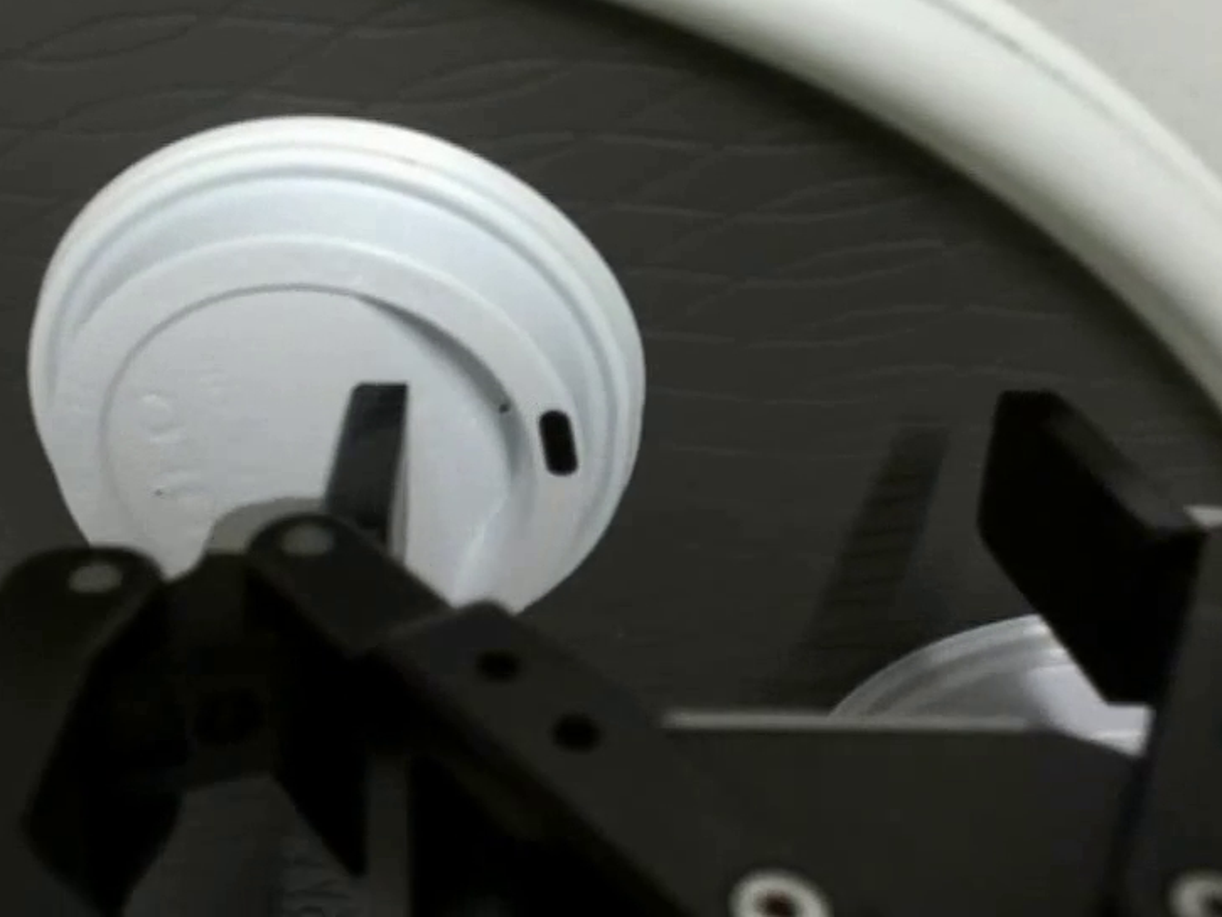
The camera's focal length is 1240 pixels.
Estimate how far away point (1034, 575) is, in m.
0.15
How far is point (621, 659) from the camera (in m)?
0.22
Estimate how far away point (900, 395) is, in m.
0.18
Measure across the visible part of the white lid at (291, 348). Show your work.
True size ≈ 8.7 cm
Edges: (35, 321), (645, 386)
Size in pixels = √((645 − 35)² + (386 − 321)²) = 613 px
